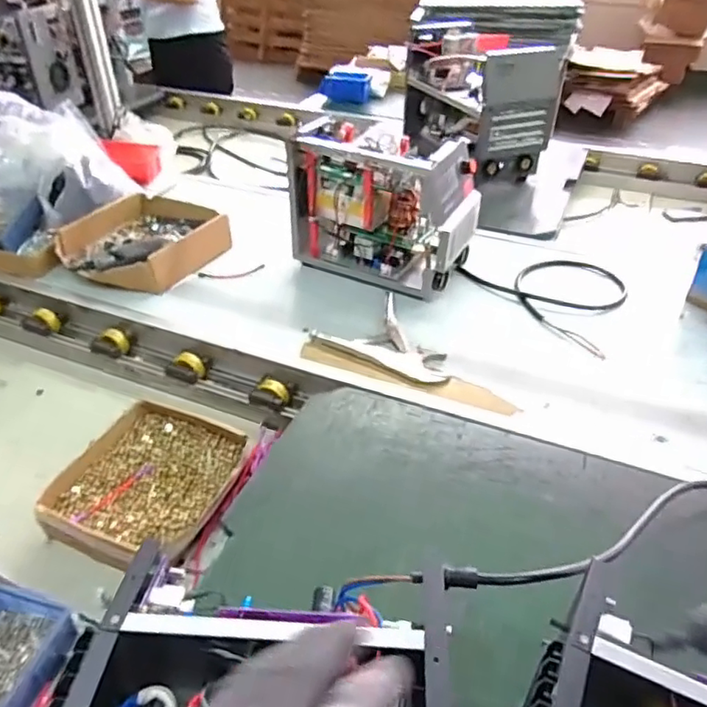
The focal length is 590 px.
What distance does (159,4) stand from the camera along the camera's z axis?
207.7cm

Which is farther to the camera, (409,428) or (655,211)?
(655,211)

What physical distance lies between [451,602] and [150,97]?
199.6 centimetres

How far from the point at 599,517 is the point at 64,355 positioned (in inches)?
32.32

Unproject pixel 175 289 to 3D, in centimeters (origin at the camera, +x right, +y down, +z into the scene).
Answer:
(-30.6, -11.1, 100.7)

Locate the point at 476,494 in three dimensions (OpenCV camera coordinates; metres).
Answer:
(0.138, 0.159, 0.660)

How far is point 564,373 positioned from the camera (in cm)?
82.7

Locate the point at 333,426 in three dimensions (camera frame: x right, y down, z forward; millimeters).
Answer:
(-26, 93, 740)

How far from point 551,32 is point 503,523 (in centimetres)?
211.9

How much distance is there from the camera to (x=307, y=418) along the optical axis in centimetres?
75.1

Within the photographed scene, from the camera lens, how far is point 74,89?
1753 mm

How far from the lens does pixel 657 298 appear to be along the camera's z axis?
0.993 meters

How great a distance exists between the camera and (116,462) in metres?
0.772

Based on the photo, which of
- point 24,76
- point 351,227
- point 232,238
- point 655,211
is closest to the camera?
point 351,227

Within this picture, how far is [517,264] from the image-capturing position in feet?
3.367

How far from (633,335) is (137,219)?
0.939 m

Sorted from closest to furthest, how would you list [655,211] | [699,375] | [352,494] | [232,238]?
[352,494] → [699,375] → [232,238] → [655,211]

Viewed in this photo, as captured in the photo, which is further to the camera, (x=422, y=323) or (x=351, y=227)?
(x=351, y=227)

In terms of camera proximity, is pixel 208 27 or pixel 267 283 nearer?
pixel 267 283

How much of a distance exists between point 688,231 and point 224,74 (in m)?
1.707

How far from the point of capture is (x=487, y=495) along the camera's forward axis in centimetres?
66.0

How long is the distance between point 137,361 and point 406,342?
16.92 inches

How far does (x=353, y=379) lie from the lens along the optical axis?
843 millimetres
